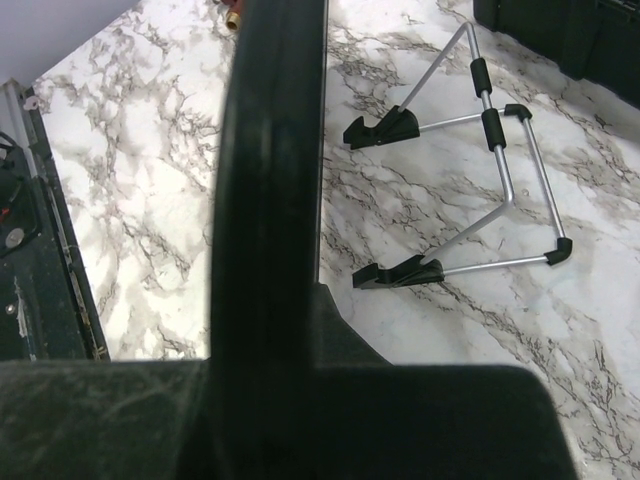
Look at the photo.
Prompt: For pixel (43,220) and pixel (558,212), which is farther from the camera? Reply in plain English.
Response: Pixel (43,220) lies farther out.

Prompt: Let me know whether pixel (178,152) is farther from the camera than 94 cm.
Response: no

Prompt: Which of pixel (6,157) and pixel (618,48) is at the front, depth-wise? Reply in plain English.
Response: Pretty sure it's pixel (618,48).

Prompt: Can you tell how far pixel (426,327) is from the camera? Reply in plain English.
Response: About 31.6 cm from the camera.

